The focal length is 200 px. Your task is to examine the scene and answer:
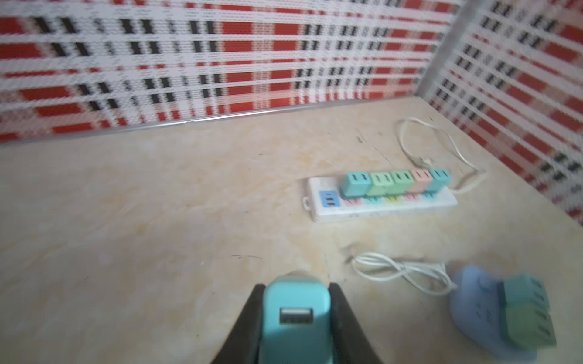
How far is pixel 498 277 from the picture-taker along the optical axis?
0.36 m

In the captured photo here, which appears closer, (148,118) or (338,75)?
(148,118)

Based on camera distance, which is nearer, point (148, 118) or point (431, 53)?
point (148, 118)

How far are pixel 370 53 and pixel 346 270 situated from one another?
0.59 m

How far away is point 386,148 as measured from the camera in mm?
535

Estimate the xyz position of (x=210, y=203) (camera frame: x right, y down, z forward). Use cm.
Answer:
(-15.1, 4.0, 36.1)

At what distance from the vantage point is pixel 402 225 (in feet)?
1.30

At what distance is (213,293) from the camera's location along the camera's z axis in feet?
0.91

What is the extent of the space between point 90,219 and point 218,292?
23.1cm

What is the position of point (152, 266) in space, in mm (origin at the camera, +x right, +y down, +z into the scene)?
(-202, 114, 287)

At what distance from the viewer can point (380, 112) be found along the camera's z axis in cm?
64.0

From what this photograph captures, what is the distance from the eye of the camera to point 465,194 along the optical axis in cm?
47.5

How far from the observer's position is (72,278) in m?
0.27

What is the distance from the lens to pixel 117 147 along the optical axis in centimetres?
40.6

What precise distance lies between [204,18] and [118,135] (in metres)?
0.28

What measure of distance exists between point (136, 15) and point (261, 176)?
343mm

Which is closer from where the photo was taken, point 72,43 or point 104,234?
point 104,234

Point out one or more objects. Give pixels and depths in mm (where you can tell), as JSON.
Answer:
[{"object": "teal plug", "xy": [297, 315], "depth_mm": 77}, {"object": "loose white cable", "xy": [400, 271]}, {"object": "blue strip", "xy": [473, 302], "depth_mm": 298}]
